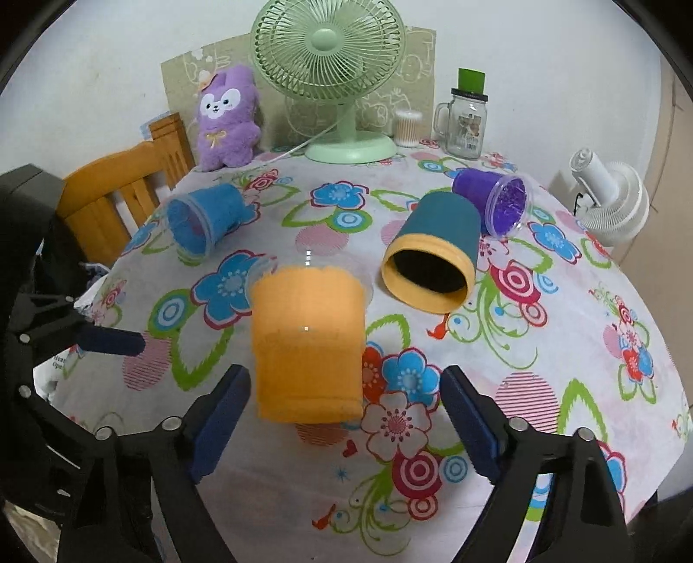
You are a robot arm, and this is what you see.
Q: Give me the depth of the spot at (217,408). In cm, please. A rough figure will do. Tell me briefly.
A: Close to 8 centimetres.
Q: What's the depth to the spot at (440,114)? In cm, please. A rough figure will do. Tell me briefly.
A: 43 centimetres or so.
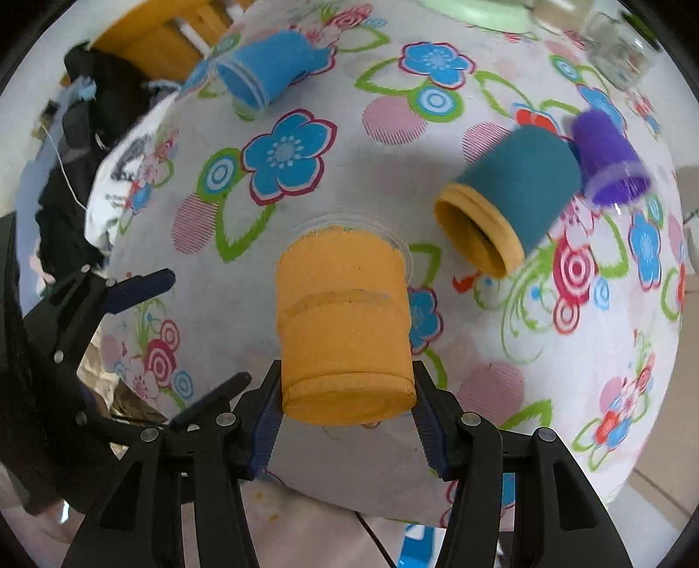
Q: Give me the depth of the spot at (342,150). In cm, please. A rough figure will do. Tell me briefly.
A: Close to 19 centimetres.
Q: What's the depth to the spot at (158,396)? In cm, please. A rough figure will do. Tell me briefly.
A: 22 centimetres or so.
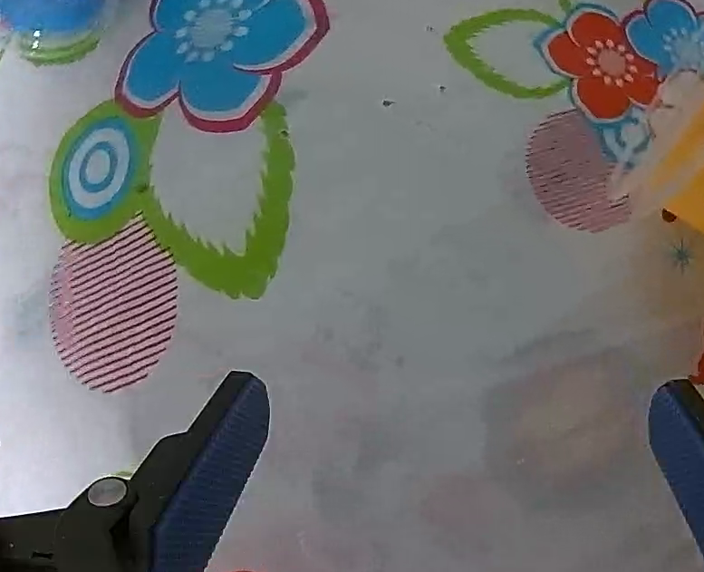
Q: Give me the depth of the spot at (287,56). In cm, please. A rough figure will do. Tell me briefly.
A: Close to 18 centimetres.
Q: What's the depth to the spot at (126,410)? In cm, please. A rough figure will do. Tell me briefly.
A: 17 centimetres or so.
